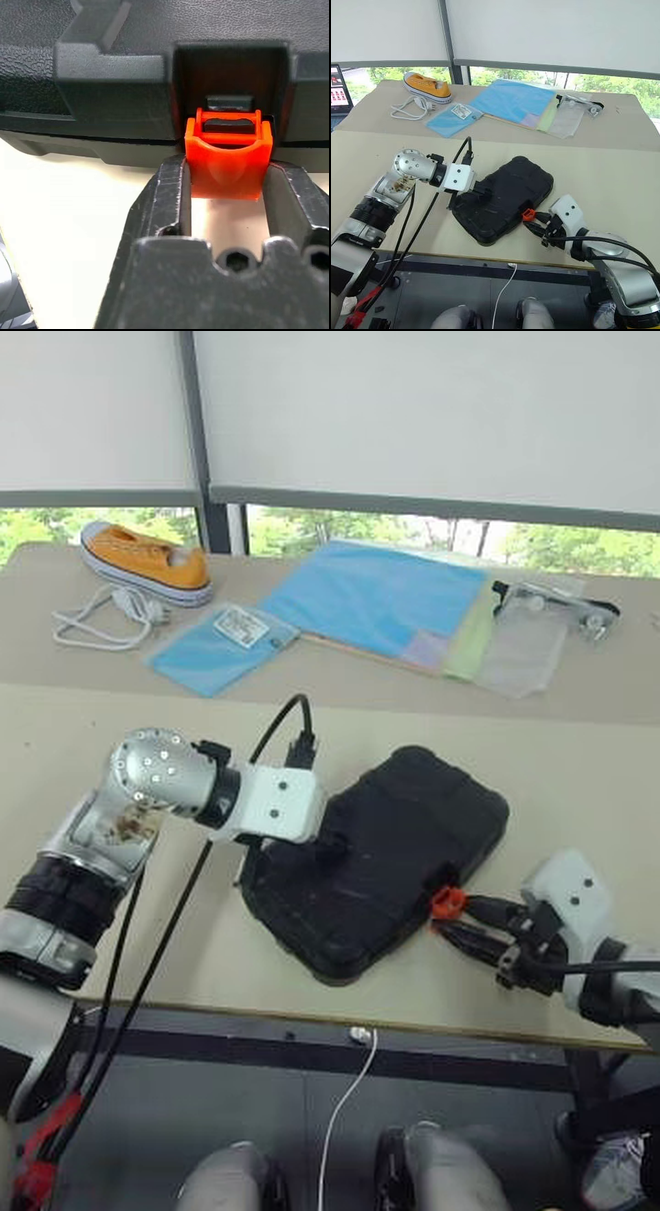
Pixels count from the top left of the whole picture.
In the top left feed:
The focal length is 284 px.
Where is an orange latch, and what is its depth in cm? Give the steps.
Pixel: (228, 161)
Opposite edges: (185, 152), (271, 155)
Size in pixels = √((271 - 185)² + (155 - 152)²) = 86 px
Physical size ≈ 2.7 cm
Depth = focal length · physical size / size in pixels = 284 · 2.7 / 86 = 8.9 cm
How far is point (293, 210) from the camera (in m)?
0.070
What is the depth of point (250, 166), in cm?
9.2
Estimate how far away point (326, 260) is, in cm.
5.9
